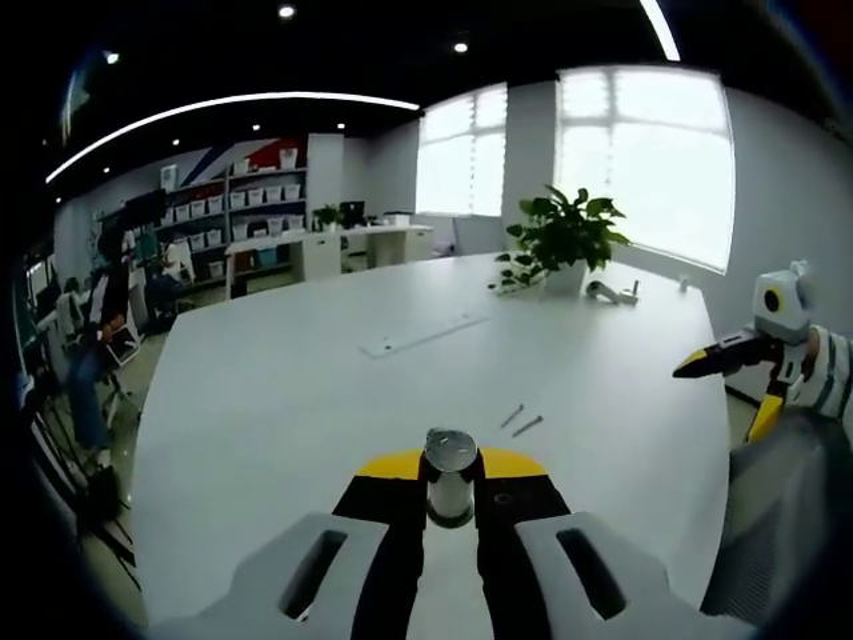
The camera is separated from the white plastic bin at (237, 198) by 3.45 m.
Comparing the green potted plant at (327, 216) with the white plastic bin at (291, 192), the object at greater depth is the white plastic bin.
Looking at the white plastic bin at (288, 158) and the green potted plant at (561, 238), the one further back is the white plastic bin.
